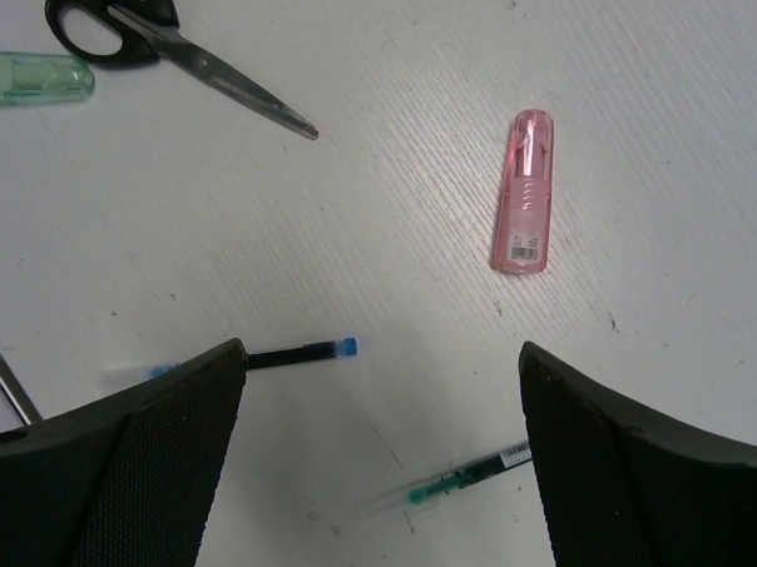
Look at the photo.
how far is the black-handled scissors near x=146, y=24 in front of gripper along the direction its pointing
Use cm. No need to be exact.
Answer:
Approx. 20 cm
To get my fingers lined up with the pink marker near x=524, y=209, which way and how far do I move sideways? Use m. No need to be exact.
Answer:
Right by 0.07 m
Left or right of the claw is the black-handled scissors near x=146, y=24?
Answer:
Left
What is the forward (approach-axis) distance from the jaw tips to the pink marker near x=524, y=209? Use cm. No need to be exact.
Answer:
Approx. 11 cm
